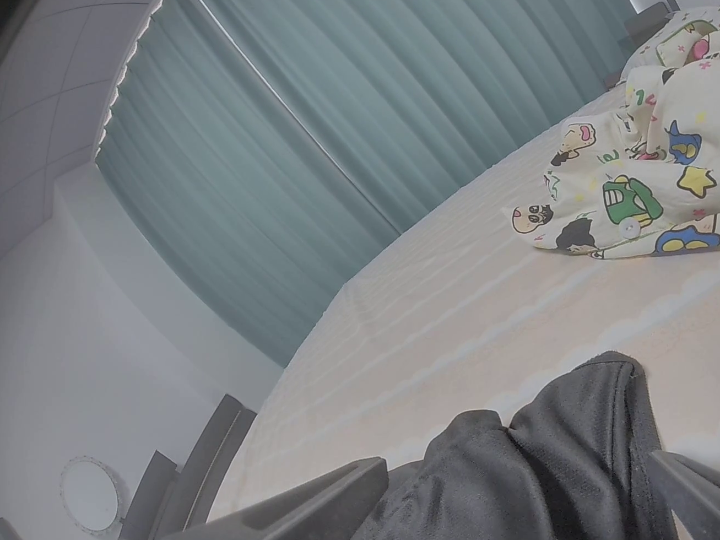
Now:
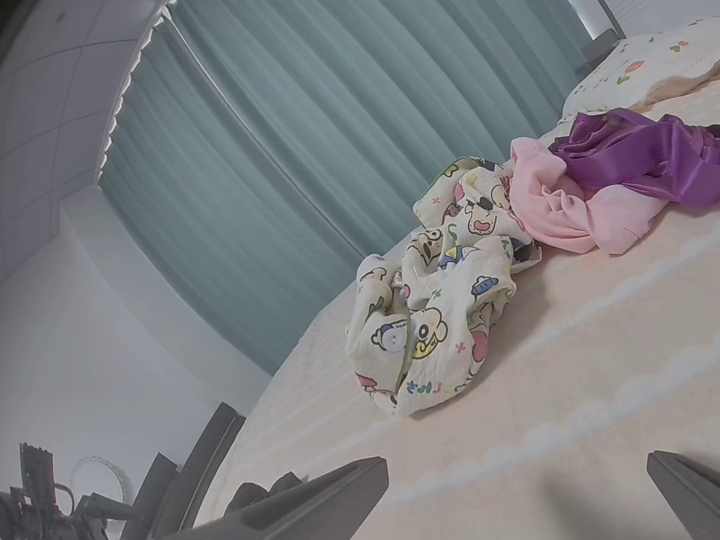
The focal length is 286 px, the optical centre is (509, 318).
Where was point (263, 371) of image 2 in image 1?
[270, 360]
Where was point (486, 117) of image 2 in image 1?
[532, 83]
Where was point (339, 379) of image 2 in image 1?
[478, 291]
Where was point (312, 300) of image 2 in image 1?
[330, 279]
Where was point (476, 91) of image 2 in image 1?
[523, 56]
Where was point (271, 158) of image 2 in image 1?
[293, 120]
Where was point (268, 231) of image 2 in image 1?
[285, 202]
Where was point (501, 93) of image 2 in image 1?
[548, 59]
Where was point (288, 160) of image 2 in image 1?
[313, 122]
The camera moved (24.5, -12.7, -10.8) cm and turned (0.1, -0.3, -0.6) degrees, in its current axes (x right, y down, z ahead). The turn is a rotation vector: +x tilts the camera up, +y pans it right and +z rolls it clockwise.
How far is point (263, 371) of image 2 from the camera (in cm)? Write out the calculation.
Same point in image 1: (270, 360)
Lens distortion: too large to triangulate
Estimated depth ≈ 201.9 cm
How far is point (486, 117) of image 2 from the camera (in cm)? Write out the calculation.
Same point in image 1: (532, 83)
Lens distortion: too large to triangulate
Estimated depth ≈ 123.8 cm
